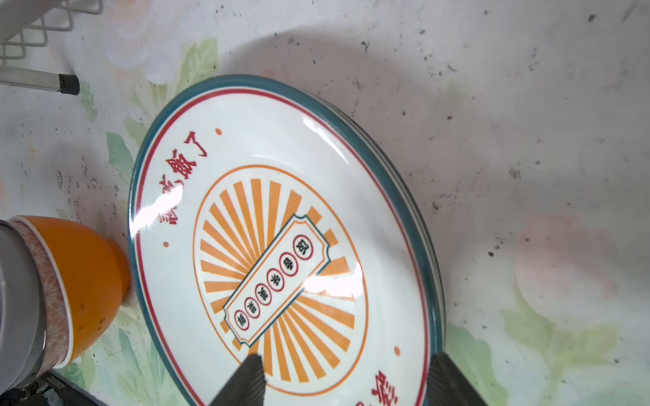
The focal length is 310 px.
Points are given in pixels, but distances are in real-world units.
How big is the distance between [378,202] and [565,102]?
0.076 meters

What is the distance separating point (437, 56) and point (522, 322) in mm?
111

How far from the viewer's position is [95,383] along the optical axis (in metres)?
0.381

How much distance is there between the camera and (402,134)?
13.8cm

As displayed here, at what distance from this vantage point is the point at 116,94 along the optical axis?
0.255 m

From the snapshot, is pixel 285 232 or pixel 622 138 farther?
pixel 285 232

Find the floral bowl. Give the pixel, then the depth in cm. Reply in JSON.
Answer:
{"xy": [55, 285], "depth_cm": 22.6}

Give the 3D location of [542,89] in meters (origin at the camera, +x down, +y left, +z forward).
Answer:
(-0.040, -0.082, 0.108)

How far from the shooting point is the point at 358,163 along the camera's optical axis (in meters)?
0.116

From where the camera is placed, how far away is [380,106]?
0.141m

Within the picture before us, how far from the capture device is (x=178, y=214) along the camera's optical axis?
0.201 m

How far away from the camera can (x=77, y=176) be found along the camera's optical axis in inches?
12.32

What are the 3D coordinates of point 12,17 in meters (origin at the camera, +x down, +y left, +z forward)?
(-0.075, 0.133, 0.139)

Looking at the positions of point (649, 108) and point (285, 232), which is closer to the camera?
point (649, 108)

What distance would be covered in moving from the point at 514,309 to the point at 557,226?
37mm

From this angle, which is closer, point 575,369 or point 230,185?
point 575,369

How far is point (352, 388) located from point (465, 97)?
13.7 centimetres

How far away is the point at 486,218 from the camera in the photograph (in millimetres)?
125

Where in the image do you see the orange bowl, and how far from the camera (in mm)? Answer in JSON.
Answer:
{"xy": [92, 276], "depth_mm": 250}
